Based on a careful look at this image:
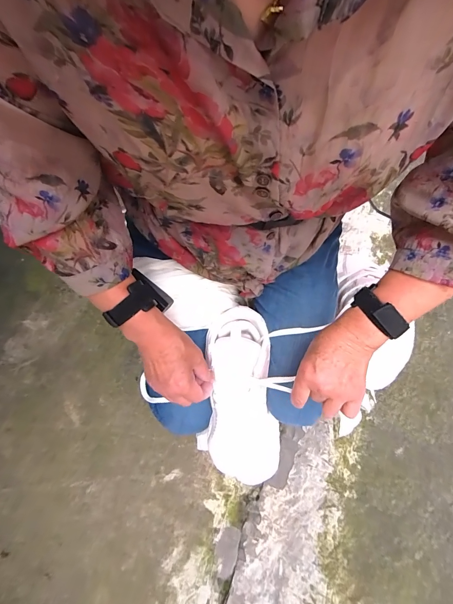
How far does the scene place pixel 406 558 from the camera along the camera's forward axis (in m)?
0.791

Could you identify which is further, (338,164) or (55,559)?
(55,559)

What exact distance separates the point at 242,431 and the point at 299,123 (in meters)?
0.422

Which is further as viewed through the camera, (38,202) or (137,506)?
(137,506)

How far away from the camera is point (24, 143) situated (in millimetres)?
226

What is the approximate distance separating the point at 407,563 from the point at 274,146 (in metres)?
1.075

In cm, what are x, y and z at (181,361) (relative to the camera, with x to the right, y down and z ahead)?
(-5.2, 7.0, 36.1)

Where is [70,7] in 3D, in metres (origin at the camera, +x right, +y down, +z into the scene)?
(-0.076, -0.144, 0.140)

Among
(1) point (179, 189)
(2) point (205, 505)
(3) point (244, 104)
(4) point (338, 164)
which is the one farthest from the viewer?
(2) point (205, 505)

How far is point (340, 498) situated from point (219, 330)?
656 millimetres

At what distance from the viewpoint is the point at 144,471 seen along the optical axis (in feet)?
2.763

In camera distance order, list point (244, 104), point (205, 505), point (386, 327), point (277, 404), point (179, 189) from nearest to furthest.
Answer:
point (244, 104) → point (179, 189) → point (386, 327) → point (277, 404) → point (205, 505)

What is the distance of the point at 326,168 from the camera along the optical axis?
0.213 m

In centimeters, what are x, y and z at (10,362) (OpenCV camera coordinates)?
(-64.0, 17.5, 91.8)

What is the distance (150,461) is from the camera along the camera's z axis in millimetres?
845

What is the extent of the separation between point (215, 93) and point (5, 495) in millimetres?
1112

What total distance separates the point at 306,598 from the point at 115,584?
1.583ft

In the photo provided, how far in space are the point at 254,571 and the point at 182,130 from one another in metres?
0.994

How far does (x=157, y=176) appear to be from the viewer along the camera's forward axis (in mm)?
227

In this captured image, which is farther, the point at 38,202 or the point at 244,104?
the point at 38,202

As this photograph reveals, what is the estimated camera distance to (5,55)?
0.178 m

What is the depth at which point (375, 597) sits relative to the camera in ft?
2.549

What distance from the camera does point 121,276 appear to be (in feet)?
1.066
